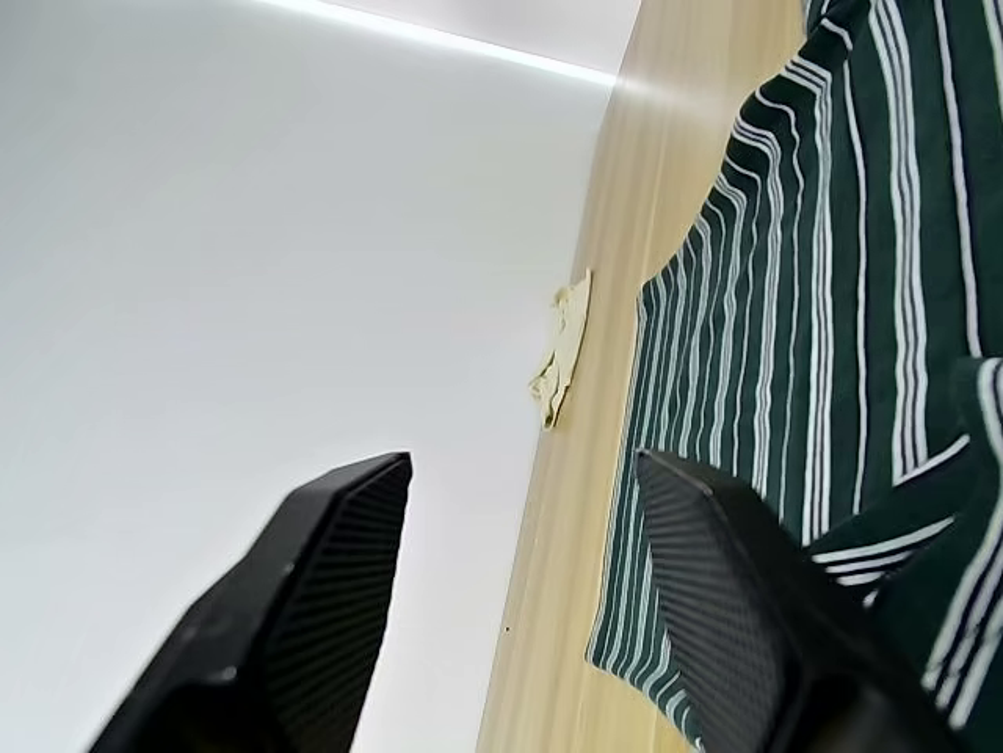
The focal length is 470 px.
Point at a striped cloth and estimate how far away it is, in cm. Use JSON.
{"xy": [815, 316], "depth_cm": 17.4}
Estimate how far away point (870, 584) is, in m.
0.111
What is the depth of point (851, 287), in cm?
15.7
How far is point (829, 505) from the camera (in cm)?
14.8
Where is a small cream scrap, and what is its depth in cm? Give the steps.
Pixel: (557, 355)
Opposite edges: (541, 416), (581, 277)
Apparent size = sqrt((581 - 541)**2 + (416 - 277)**2) = 145 px
Real size ~ 20.3 cm
Distance from the camera = focal length * real size / apparent size = 470 * 20.3 / 145 = 65.8 cm
